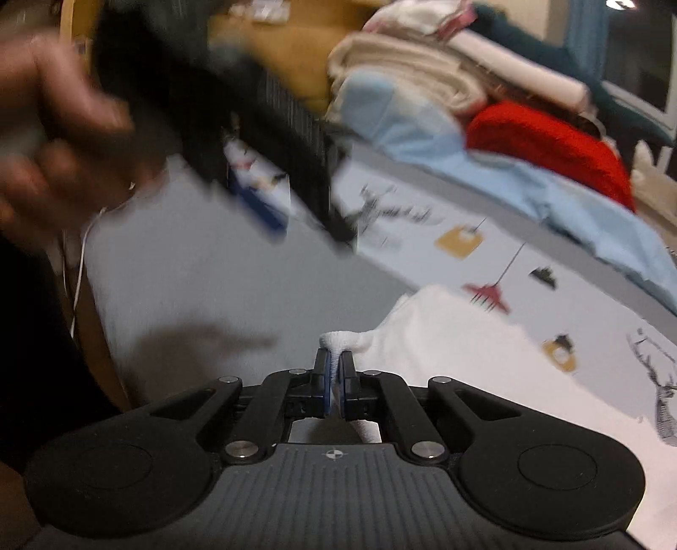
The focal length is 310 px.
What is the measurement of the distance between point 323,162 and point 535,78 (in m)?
0.96

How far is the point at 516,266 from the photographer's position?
0.49 meters

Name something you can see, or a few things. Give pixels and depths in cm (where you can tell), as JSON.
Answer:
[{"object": "white garment", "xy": [466, 360]}, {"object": "red blanket", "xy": [550, 144], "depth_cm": 63.0}]

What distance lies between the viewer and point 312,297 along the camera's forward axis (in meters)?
0.39

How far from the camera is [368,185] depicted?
0.68m

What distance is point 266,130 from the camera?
0.405 ft

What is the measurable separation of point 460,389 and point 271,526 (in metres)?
0.07

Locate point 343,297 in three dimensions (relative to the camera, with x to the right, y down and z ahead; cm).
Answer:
(1.0, 1.7, 39.2)

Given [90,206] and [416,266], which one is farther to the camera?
[416,266]

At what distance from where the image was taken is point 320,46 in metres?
0.97

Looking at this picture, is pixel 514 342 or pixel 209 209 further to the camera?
pixel 209 209

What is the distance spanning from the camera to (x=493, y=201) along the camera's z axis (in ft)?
2.36

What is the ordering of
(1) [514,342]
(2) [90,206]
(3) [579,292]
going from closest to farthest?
(2) [90,206]
(1) [514,342]
(3) [579,292]

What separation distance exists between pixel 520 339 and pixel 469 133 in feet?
2.34

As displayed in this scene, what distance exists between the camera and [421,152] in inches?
33.41

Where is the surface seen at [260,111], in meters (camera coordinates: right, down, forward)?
(-0.031, -0.070, 0.113)

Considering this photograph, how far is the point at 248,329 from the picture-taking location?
13.21 inches

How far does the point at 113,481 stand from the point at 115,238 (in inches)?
21.61
